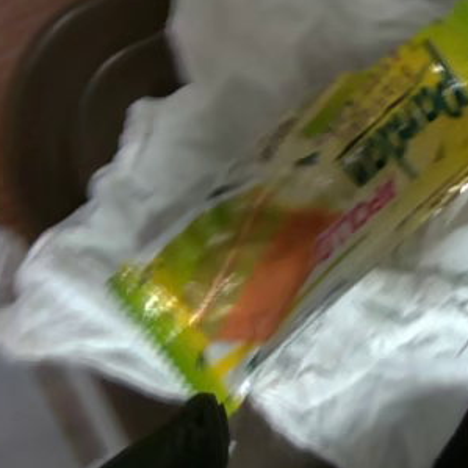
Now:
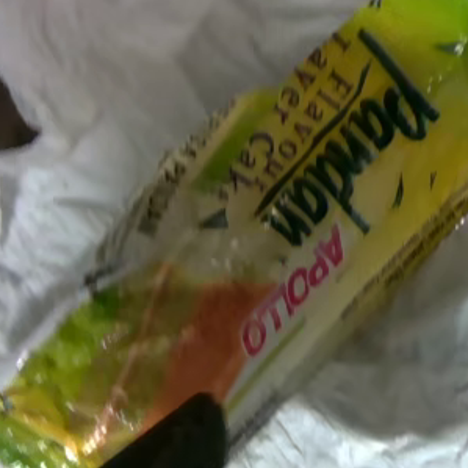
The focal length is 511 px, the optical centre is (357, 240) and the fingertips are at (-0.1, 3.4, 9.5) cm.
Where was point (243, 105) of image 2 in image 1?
[341, 82]
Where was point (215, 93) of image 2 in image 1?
[315, 73]
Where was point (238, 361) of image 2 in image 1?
[309, 265]
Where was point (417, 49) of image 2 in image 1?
[462, 56]
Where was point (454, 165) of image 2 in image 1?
out of view
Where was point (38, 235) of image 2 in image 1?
[161, 165]
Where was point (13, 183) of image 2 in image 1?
[152, 125]
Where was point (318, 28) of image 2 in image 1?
[392, 35]
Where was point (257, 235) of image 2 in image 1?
[335, 175]
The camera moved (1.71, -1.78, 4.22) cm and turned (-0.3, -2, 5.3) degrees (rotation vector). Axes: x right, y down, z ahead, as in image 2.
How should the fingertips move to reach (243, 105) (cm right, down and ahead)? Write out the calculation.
Same point in image 1: (341, 82)
Lens distortion: small
Corrected for the turn = (341, 82) rotated by (0.3, 2, -5.3) degrees = (344, 81)
Shift in x = 344 - 243 = 101 px
Pixels from centre = 344 - 357 = -13 px
Depth = (focal length * move right - pixels from centre * move ahead) / shift = (511 * 1.71 - (-13) * 4.22) / 101 = (873.81 - (-54.86)) / 101 = 928.67 / 101 = 9.2 cm
Right of the camera = (x - centre x) * depth / focal length = (243 - 357) * 9.2 / 511 = -2.1 cm
Down from the camera = (y - centre y) * depth / focal length = (105 - 240) * 9.2 / 511 = -2.4 cm
Offset = (right, down, depth) - fingertips = (-2.1, -2.4, 9.2) - (-0.1, 3.4, 9.5) = (-2.0, -5.8, -0.3) cm
Between the fingers? no
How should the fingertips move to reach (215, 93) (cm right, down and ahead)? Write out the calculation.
Same point in image 1: (315, 73)
Lens distortion: small
Corrected for the turn = (315, 73) rotated by (0.3, 2, -5.3) degrees = (317, 74)
Shift in x = 317 - 215 = 102 px
Pixels from centre = 317 - 357 = -40 px
Depth = (focal length * move right - pixels from centre * move ahead) / shift = (511 * 1.71 - (-40) * 4.22) / 102 = (873.81 - (-168.8)) / 102 = 1042.61 / 102 = 10.2 cm
Right of the camera = (x - centre x) * depth / focal length = (215 - 357) * 10.2 / 511 = -2.8 cm
Down from the camera = (y - centre y) * depth / focal length = (93 - 240) * 10.2 / 511 = -2.9 cm
Offset = (right, down, depth) - fingertips = (-2.8, -2.9, 10.2) - (-0.1, 3.4, 9.5) = (-2.7, -6.3, 0.7) cm
Between the fingers? no
